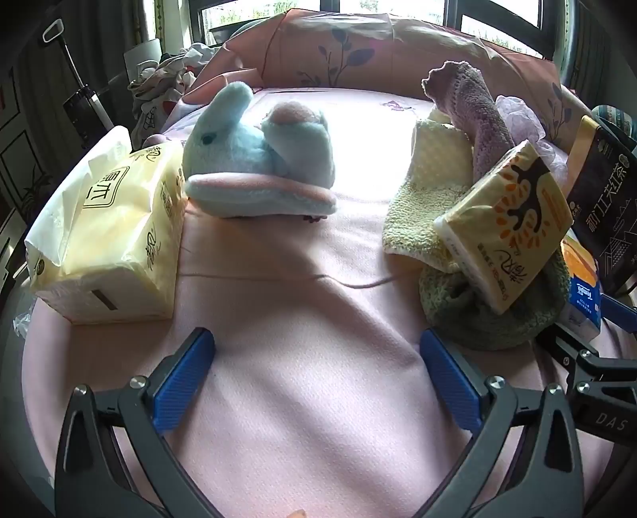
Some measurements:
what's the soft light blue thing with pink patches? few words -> a plush toy
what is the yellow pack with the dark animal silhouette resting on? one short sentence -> It is resting on the pile of towels.
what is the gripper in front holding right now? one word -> nothing
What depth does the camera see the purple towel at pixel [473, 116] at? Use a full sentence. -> The purple towel at pixel [473, 116] sits 109 mm from the camera.
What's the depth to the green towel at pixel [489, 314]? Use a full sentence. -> The picture puts the green towel at pixel [489, 314] at a depth of 93 mm.
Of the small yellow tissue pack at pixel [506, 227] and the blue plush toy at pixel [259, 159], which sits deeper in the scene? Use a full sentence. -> Of the small yellow tissue pack at pixel [506, 227] and the blue plush toy at pixel [259, 159], the one with the larger depth is the blue plush toy.
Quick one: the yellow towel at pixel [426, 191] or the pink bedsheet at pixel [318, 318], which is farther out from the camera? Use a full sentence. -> Checking the pink bedsheet at pixel [318, 318] against the yellow towel at pixel [426, 191], the farther from the camera turns out to be the yellow towel.
